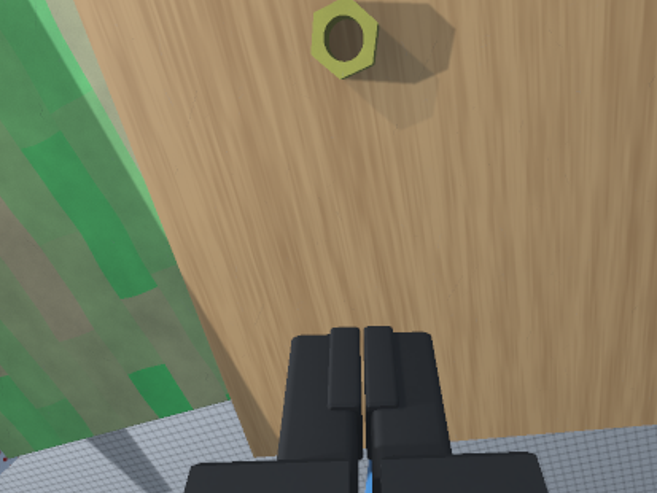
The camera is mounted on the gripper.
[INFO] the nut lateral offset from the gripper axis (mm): left 17
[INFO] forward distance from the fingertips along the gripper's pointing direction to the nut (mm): 243
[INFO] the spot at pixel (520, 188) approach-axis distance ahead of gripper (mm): 216
